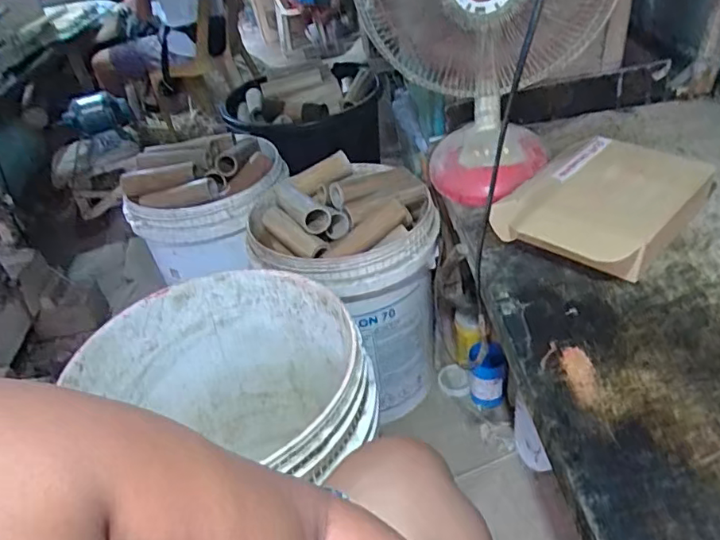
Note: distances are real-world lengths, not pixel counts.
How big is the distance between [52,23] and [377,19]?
1.823 m

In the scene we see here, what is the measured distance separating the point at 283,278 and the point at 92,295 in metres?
1.160

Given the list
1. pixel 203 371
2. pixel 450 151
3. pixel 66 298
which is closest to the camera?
pixel 203 371

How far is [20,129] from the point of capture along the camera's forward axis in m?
2.215

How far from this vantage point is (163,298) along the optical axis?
0.906m

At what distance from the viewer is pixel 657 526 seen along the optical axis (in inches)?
21.70

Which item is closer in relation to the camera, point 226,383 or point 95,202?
point 226,383

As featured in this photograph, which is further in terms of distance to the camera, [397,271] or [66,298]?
[66,298]

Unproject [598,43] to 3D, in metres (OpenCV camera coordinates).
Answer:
(0.487, -0.464, 1.164)

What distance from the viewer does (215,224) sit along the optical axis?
127.0 centimetres

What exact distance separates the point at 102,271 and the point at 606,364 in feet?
6.160

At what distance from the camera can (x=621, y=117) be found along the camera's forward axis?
1.248 metres

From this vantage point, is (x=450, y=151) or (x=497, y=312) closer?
(x=497, y=312)

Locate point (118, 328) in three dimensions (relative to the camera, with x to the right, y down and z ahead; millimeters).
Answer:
(-372, 90, 877)

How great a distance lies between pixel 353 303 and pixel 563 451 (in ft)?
1.719

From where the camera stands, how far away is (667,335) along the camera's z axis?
74.5 centimetres

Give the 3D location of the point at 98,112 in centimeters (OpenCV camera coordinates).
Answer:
(-96.4, -58.1, 209.5)

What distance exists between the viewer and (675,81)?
127.0 centimetres

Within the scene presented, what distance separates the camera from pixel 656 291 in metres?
0.807

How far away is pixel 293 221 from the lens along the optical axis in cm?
112.1

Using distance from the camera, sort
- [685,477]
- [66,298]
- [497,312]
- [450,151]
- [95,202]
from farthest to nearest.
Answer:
[95,202] > [66,298] > [450,151] > [497,312] > [685,477]

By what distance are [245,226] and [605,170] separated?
29.51 inches

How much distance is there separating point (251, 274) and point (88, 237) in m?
1.660
